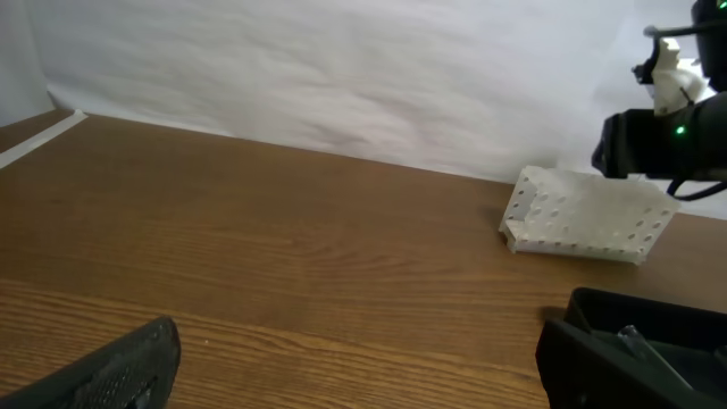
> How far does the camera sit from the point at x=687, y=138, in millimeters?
315
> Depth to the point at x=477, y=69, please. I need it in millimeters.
552
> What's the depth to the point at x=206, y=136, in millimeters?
629
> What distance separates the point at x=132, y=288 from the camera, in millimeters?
325
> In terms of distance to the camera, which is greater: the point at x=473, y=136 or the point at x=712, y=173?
point at x=473, y=136
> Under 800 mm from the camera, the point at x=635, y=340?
Yep.
